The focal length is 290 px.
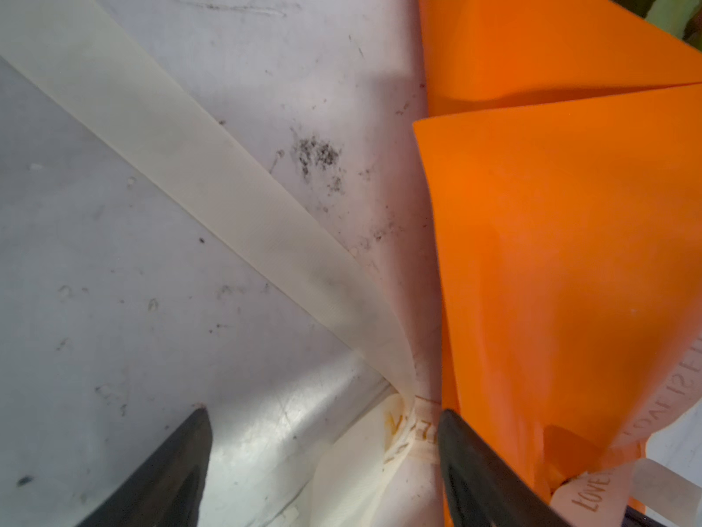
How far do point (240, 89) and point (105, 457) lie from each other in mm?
110

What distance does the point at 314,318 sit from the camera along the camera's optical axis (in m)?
0.109

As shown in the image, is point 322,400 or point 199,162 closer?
point 199,162

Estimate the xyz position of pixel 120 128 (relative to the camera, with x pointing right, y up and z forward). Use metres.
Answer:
(-0.063, 0.034, 0.076)

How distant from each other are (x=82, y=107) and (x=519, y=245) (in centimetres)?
15.7

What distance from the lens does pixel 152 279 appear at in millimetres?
83

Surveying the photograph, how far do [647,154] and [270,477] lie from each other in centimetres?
18.6

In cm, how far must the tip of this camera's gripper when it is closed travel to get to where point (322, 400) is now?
2.0

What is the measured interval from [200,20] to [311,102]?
0.038 m

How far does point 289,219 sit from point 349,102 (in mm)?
45

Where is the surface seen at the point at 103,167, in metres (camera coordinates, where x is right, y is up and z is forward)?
(-0.067, 0.024, 0.075)

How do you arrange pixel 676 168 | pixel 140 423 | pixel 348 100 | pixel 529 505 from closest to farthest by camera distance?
pixel 529 505, pixel 140 423, pixel 348 100, pixel 676 168

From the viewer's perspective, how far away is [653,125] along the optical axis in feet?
0.404

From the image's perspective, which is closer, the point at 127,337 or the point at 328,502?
the point at 127,337

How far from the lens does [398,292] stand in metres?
0.126

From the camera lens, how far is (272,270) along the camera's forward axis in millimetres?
100

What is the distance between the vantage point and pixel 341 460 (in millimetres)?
120

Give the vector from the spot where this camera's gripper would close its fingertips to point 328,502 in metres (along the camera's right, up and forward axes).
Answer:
(0.000, -0.038, 0.023)

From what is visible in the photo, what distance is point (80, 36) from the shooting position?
0.070 m

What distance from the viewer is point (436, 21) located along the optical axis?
0.111 meters

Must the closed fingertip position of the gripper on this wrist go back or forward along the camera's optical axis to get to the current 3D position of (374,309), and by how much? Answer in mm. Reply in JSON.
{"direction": "forward", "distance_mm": 27}

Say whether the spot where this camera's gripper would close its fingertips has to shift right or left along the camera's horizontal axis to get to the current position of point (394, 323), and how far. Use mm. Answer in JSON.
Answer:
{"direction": "right", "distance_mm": 26}

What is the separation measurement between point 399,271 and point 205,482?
9.6 cm

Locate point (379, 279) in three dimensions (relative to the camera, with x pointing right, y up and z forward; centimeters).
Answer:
(1.1, -0.6, 12.1)

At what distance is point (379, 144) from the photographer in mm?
114

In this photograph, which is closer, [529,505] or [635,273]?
[529,505]

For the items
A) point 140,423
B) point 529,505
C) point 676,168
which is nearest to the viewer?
point 529,505
